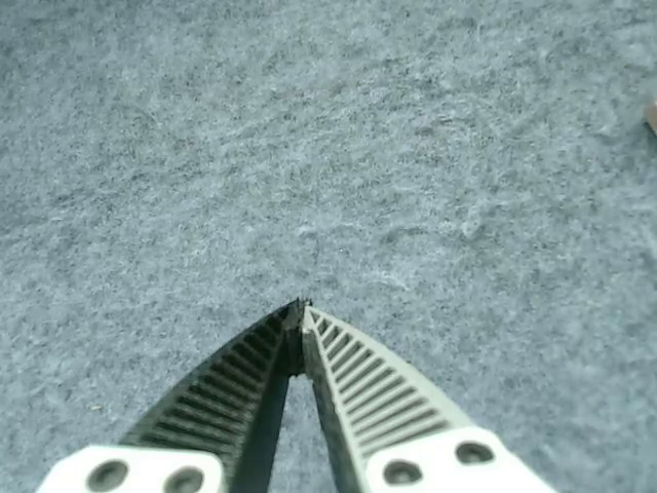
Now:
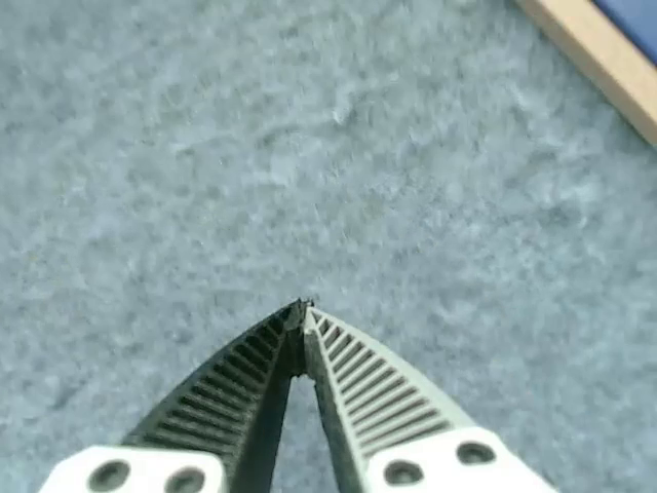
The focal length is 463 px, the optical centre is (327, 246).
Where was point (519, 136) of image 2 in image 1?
[646, 286]
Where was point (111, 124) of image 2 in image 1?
[240, 197]
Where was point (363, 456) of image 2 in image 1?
on the gripper
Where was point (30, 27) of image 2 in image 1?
[170, 85]
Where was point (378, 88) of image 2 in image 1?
[508, 211]
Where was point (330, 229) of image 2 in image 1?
[443, 341]
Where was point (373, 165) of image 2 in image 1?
[494, 286]
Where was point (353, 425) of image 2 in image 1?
on the gripper
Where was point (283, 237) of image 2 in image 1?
[396, 340]
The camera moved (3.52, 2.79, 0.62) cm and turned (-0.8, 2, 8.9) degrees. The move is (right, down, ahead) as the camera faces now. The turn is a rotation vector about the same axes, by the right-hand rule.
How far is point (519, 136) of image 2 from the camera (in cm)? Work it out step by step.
In image 1: (646, 286)
Lens distortion: small
Corrected for the turn = (646, 286) rotated by (0.8, -2, -8.9) degrees = (624, 231)
Parallax in x = 624 - 519 = 105 px
Pixels from centre = 624 - 327 = 297 px
Depth = (focal length · move right - pixels from centre · move ahead) / parallax = (463 · 3.52 - 297 · 0.62) / 105 = (1629.76 - 184.14) / 105 = 1445.62 / 105 = 13.8 cm
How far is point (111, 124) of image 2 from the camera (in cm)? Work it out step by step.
In image 1: (240, 197)
Lens distortion: small
Corrected for the turn = (240, 197) rotated by (0.8, -2, -8.9) degrees = (216, 206)
Parallax in x = 216 - 111 = 105 px
Pixels from centre = 216 - 327 = -111 px
Depth = (focal length · move right - pixels from centre · move ahead) / parallax = (463 · 3.52 - (-111) · 0.62) / 105 = (1629.76 - (-68.82)) / 105 = 1698.58 / 105 = 16.2 cm
